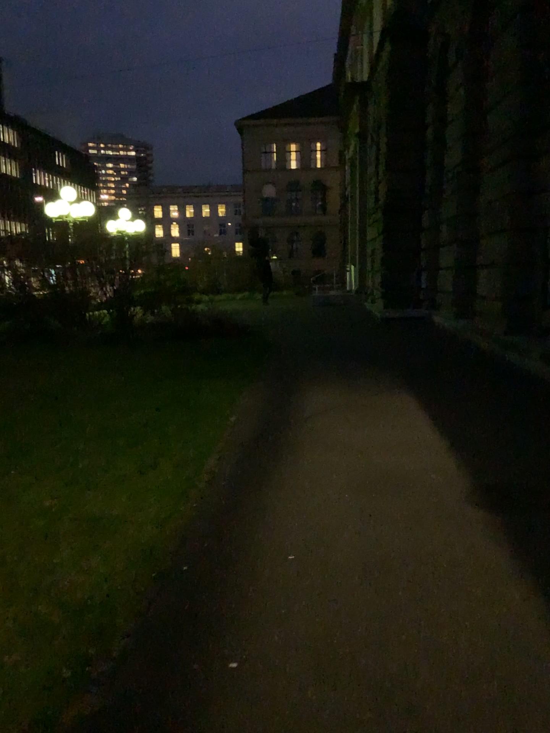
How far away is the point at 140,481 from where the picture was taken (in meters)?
4.14

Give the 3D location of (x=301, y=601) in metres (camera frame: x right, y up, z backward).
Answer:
(0.12, -1.06, -2.66)

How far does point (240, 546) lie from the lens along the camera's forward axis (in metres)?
3.21

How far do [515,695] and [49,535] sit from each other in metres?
2.40

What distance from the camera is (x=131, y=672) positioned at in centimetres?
224

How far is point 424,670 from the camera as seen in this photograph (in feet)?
7.21

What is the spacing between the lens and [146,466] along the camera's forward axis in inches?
174

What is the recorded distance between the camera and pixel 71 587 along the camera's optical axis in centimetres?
280

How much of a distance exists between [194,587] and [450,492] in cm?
179

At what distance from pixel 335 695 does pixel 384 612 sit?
1.74 ft

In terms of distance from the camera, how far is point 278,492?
3.94 metres

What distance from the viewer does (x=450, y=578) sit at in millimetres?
2803

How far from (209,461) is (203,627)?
2.13m

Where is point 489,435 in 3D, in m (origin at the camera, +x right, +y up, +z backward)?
(1.75, -0.62, -4.91)

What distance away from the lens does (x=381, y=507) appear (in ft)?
11.9

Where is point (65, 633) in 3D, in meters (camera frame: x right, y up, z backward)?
(-0.84, -1.11, -2.46)
